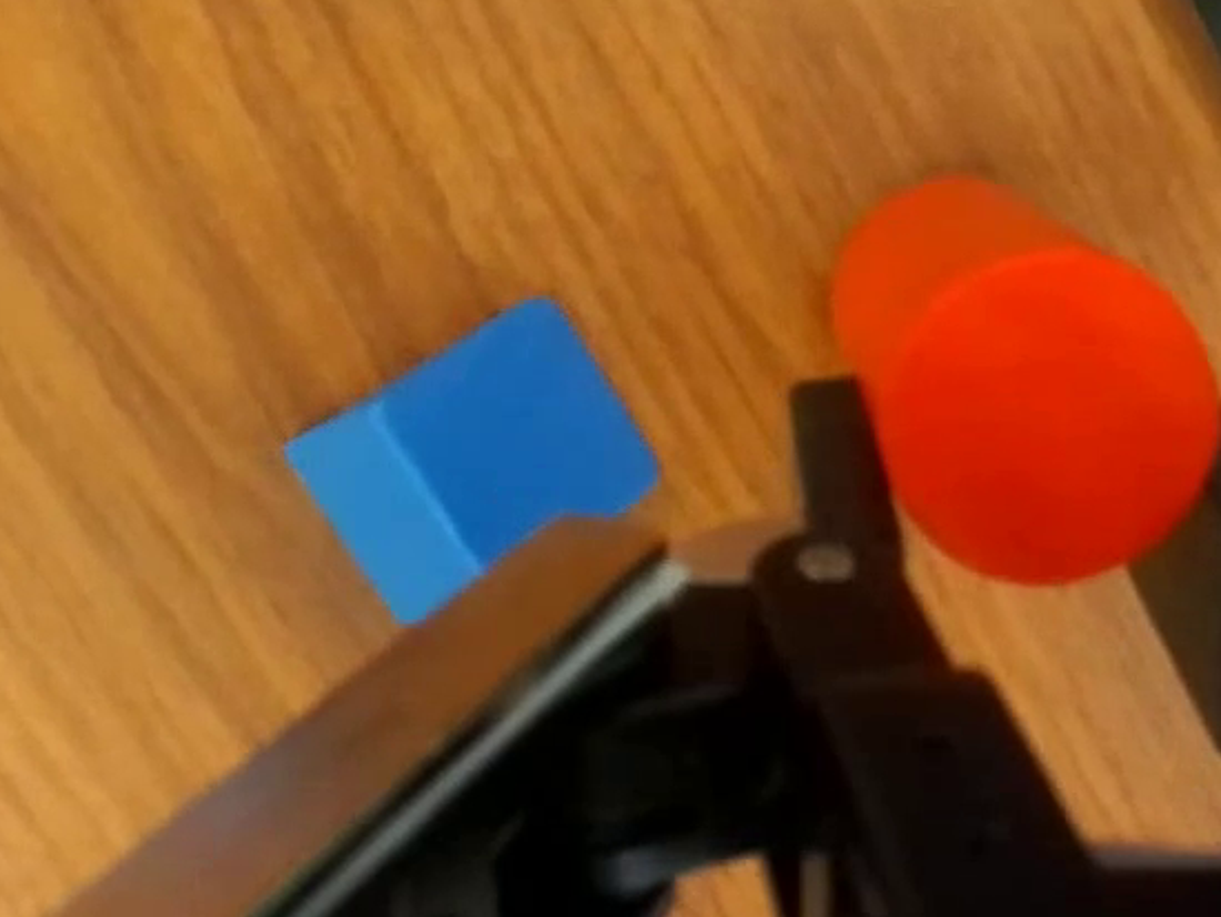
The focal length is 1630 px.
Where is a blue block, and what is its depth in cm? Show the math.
Location: (493, 445)
Endpoints: (348, 545), (609, 385)
Apparent size = √((609 - 348)² + (545 - 385)²) = 306 px
Physical size ≈ 3.8 cm
Depth = focal length × physical size / apparent size = 1630 × 3.8 / 306 = 20.2 cm
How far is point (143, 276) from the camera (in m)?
0.21
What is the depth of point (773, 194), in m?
0.20
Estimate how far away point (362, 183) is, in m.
0.20
